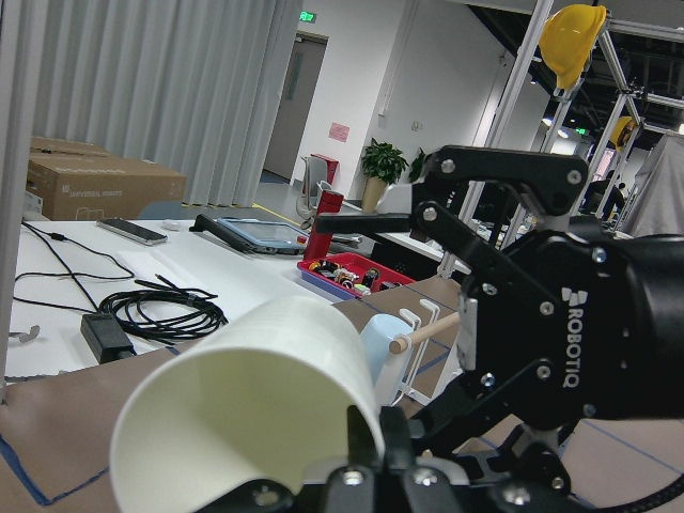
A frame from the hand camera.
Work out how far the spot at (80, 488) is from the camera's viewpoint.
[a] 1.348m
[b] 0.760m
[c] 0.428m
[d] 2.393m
[c]
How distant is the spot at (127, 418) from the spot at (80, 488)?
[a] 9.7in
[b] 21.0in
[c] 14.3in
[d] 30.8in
[c]
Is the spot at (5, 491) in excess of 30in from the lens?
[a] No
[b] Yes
[a]
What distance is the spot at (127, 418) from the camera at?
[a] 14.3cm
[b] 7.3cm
[a]
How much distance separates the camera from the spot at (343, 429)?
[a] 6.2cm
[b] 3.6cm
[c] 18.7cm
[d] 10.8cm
[c]
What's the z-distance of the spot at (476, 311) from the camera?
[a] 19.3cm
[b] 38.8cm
[a]
